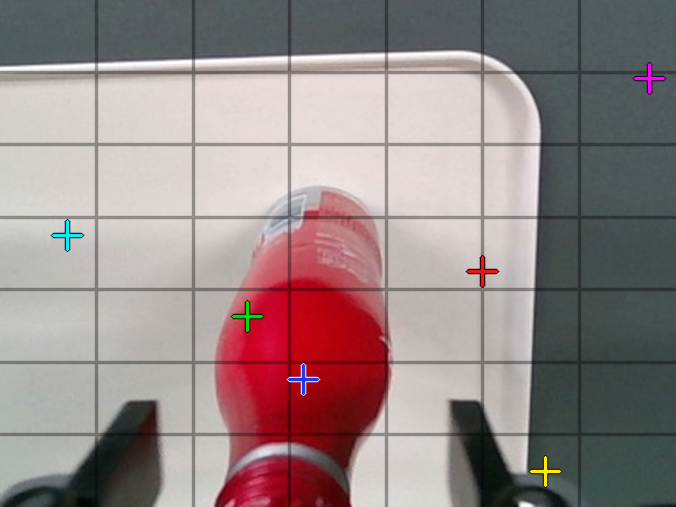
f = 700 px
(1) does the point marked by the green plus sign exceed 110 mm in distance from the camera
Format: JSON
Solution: {"result": true}
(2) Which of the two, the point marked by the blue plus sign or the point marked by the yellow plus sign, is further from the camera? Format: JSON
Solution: {"result": "point marked by the yellow plus sign"}
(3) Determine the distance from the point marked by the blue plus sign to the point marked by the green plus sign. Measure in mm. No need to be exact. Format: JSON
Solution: {"result_mm": 27}
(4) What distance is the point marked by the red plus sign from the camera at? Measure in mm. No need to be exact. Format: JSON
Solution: {"result_mm": 309}
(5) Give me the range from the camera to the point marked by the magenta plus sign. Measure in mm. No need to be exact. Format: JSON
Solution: {"result_mm": 284}
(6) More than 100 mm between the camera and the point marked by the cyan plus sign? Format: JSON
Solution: {"result": true}
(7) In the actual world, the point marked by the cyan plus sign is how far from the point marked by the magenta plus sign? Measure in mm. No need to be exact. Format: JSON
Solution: {"result_mm": 257}
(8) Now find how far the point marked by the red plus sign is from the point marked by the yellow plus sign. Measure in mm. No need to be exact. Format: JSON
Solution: {"result_mm": 109}
